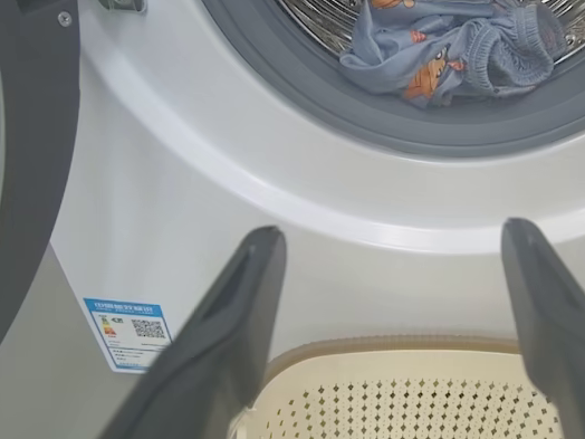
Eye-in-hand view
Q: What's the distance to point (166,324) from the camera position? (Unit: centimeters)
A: 48.6 cm
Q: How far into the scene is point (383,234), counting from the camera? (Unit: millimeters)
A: 388 mm
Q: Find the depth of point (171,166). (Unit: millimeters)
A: 366 mm
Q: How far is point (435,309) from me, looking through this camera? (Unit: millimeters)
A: 421 mm
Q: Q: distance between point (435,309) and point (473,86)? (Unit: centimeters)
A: 17.8 cm
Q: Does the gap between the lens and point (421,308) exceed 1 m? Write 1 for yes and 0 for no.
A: 0
